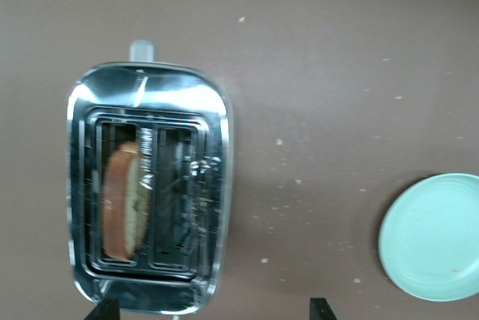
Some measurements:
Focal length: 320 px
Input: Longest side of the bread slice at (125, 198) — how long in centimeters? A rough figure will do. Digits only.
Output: 11
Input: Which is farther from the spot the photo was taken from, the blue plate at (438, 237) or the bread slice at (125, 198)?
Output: blue plate
